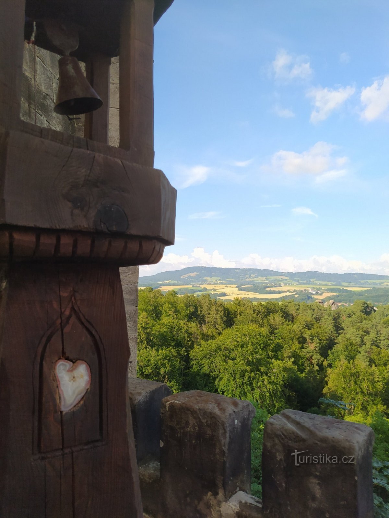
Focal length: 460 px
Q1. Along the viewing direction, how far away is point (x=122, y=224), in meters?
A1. 0.836 m

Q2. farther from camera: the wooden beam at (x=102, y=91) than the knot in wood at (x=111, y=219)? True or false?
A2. true

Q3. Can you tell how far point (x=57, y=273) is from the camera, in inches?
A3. 33.8 in

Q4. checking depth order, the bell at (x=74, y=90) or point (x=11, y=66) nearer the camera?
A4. point (x=11, y=66)

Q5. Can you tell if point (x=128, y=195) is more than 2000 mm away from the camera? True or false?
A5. false

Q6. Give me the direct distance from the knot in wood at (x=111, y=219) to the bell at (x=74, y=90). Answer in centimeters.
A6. 39.3 cm

